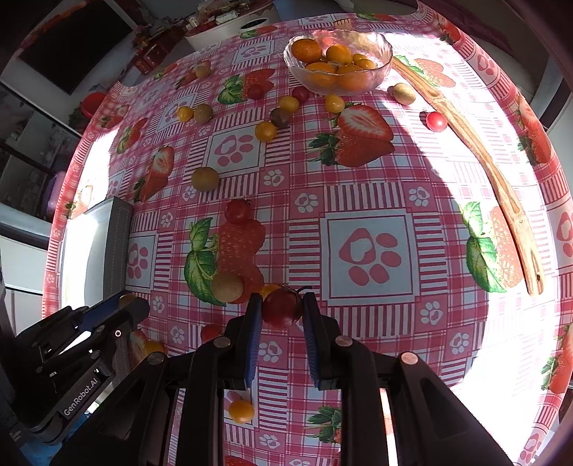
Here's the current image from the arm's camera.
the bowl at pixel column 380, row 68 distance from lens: 6 inches
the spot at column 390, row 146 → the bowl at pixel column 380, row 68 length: 3 inches
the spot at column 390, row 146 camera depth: 7 inches
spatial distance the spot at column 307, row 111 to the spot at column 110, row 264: 11 inches
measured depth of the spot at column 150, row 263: 9 inches
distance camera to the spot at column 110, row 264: 8 inches
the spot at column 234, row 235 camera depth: 8 inches
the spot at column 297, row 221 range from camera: 7 inches
